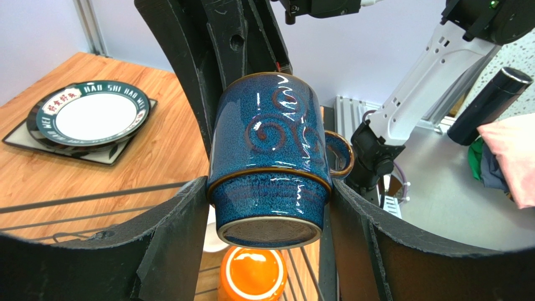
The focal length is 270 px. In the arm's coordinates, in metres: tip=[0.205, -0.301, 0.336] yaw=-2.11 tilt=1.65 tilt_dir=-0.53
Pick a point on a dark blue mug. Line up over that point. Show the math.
Dark blue mug: pixel (270, 182)
Spot straight below the gripper: (269, 187)
Offset right in the picture ≈ -0.003 m
Offset up in the picture ≈ -0.018 m
Picture right, in the arm's axes = (cos(yaw), sin(yaw)) = (cos(-2.11), sin(-2.11)) = (-0.513, -0.858)
Picture up, in the arm's axes = (-sin(yaw), cos(yaw)) = (0.858, -0.513)
Move = offset right × picture right + offset up × picture up = -0.003 × (-0.513, -0.858) + (-0.018) × (0.858, -0.513) = (-0.014, 0.012) m
Goal = tip + move = (0.205, -0.301) + (-0.014, 0.012) = (0.191, -0.289) m
Distance to move = √((-0.014)² + 0.012²) = 0.018 m
Lined up to begin with (within 0.02 m)? 0.018 < 0.02, so yes
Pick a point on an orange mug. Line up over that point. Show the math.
Orange mug: pixel (253, 273)
Spot straight below the gripper: (269, 187)
Offset right in the picture ≈ 0.006 m (measured parallel to the ground, though from here the point appears left of the landing spot)
Offset up in the picture ≈ 0.034 m (measured parallel to the ground, though from here the point appears below the landing spot)
Picture right, in the arm's axes = (cos(yaw), sin(yaw)) = (cos(-2.11), sin(-2.11)) = (-0.513, -0.858)
Picture up, in the arm's axes = (-sin(yaw), cos(yaw)) = (0.858, -0.513)
Move = offset right × picture right + offset up × picture up = 0.006 × (-0.513, -0.858) + 0.034 × (0.858, -0.513) = (0.026, -0.023) m
Goal = tip + move = (0.205, -0.301) + (0.026, -0.023) = (0.231, -0.324) m
Distance to move = √(0.026² + (-0.023)²) = 0.035 m
Lined up to begin with (within 0.02 m)? 0.035 ≥ 0.02, so no
